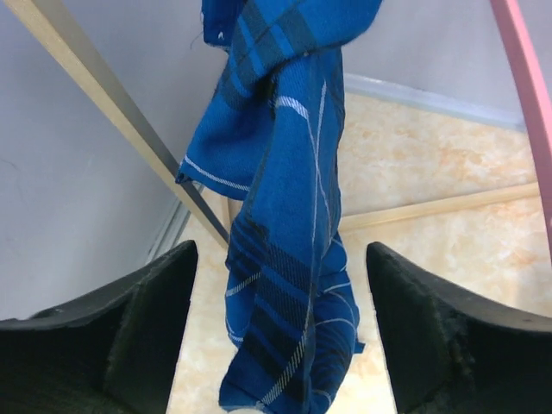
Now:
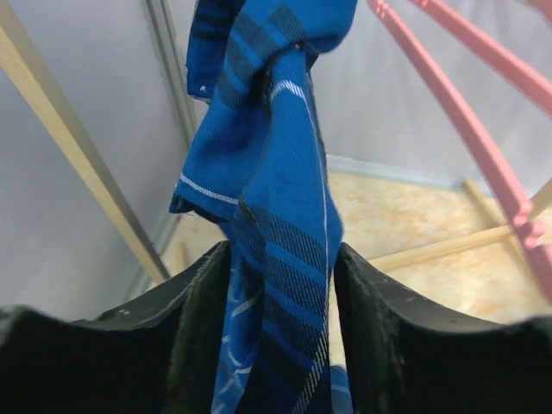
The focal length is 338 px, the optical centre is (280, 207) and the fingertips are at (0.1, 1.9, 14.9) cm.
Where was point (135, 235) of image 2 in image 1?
[170, 174]
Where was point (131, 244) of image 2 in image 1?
[167, 180]
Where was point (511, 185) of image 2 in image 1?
out of view
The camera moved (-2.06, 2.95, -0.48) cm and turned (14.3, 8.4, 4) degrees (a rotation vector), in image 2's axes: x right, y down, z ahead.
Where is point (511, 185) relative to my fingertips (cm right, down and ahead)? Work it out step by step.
In image 1: out of view, so can't triangulate
Estimated depth ≈ 19.9 cm
Right of the camera ≈ 13.8 cm
Down from the camera ≈ -1.3 cm
Offset = (right, down, depth) - fingertips = (13.8, -1.3, 19.9) - (0.1, 1.9, 14.9) = (13.7, -3.2, 5.0) cm
Between the fingers? no
